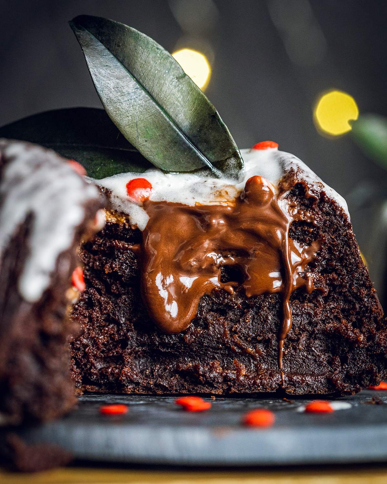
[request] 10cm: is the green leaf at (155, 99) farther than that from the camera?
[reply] Yep.
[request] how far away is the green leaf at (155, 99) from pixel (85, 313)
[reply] ~5.5cm
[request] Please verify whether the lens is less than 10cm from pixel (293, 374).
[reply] Nope.
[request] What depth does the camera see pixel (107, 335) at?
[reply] Roughly 19.9cm from the viewpoint.
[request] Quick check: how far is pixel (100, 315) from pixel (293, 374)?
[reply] roughly 5.0cm
